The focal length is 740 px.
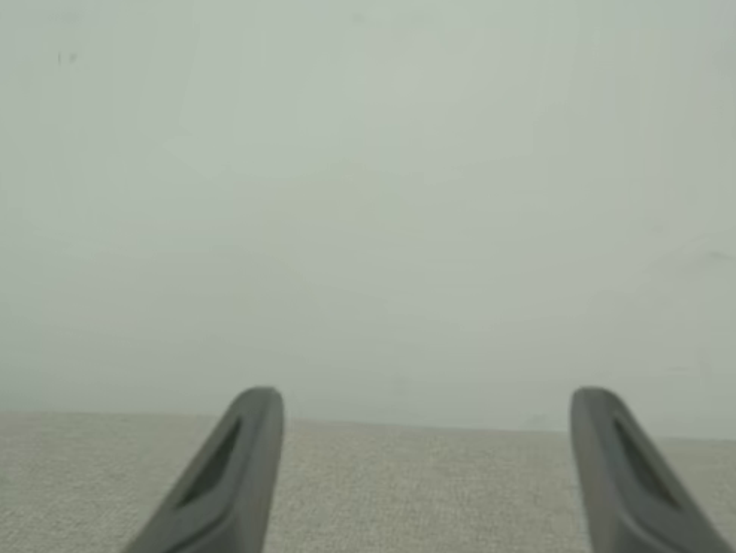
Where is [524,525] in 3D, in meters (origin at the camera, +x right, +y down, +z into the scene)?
(0.080, 0.127, 0.358)

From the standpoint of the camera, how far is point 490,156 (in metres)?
0.609

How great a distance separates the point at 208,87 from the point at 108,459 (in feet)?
1.090

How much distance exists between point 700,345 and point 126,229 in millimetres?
533

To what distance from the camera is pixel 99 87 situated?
67.5 centimetres

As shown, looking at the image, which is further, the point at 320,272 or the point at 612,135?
the point at 320,272

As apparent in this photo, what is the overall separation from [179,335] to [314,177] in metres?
0.214

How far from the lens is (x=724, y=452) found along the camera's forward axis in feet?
1.415

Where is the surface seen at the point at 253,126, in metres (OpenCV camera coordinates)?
(-0.097, -0.127, 0.651)

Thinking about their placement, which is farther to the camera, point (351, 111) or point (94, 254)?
point (94, 254)

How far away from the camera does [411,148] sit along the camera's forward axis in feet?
2.046

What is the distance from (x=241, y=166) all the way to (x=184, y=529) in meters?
0.602

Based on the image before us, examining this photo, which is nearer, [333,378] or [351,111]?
[351,111]

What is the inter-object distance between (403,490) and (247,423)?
318 mm

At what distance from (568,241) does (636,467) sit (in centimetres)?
54.7

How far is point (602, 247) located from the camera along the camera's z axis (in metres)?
0.609

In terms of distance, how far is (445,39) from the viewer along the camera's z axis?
0.593 metres

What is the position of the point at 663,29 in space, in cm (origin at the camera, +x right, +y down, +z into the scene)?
(22.1, -18.4, 55.3)

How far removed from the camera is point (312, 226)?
66.4 centimetres

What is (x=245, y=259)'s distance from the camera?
689 millimetres

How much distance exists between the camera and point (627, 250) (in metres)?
0.605
